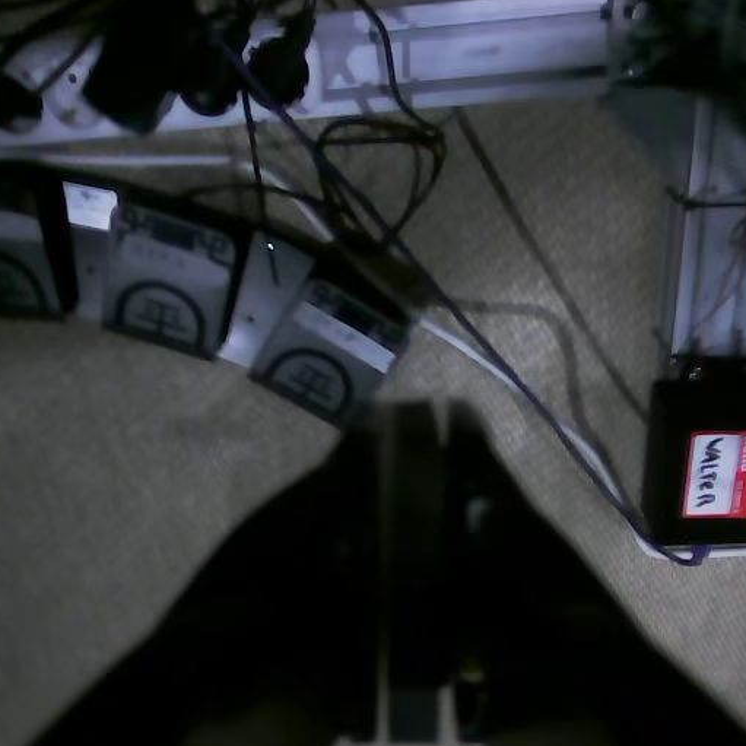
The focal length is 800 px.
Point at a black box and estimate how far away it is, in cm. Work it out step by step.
Location: (717, 463)
Edges: (712, 543), (728, 370)
Size in pixels = √((728 − 712)² + (543 − 370)²) = 174 px
Actual size ≈ 13.6 cm
Depth = focal length × actual size ÷ size in pixels = 800 × 13.6 ÷ 174 = 62.5 cm
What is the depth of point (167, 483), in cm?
71.1
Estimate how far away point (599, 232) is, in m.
0.591
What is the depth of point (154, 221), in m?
0.571
